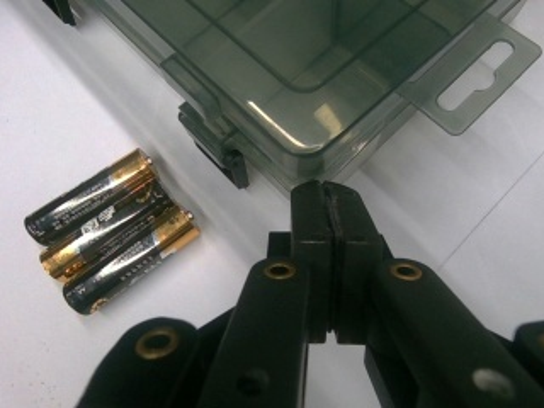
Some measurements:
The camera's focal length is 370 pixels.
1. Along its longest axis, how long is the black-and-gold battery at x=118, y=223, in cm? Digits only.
4.8
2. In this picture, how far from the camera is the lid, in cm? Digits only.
15.7
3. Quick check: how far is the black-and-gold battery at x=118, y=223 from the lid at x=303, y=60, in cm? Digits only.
9.9
